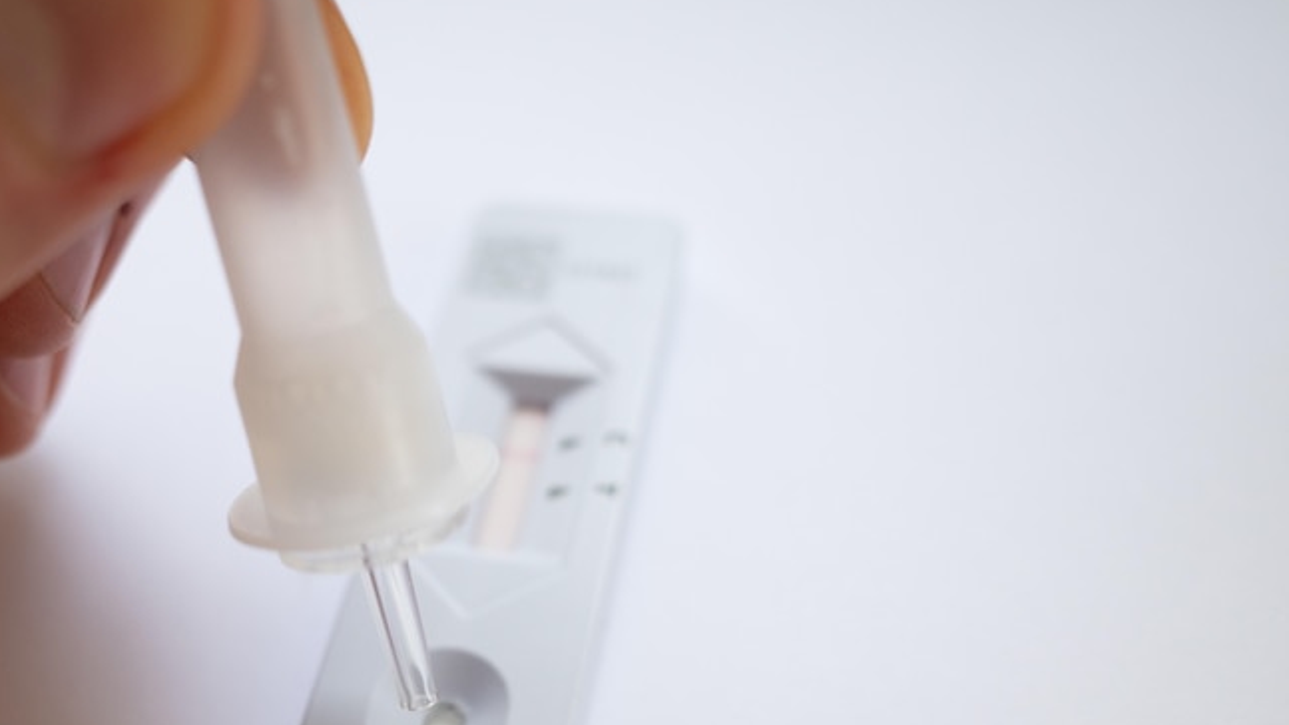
Straight-line distance, the round sample hole seen at 441,724 to the plastic dropper tube seen at 401,632: 0.010 m.
Compared with the spot at pixel 339,243, the round sample hole seen at 441,724 is farther from the lens by 0.024 m.
The spot at pixel 176,94 and the test strip seen at 513,479 are 0.054 m apart.
The camera is separated from the plastic dropper tube seen at 401,632 by 0.148 m.
Of the spot at pixel 1274,596 and the spot at pixel 176,94, the one sitting further away is the spot at pixel 1274,596.
The estimated depth of the test strip from the camera is 0.169 m.
In the real scene, the rapid test cassette seen at 489,604 and the spot at pixel 620,281 are separated by 0.035 m, point to point.
The rapid test cassette sits 0.159 m from the camera.
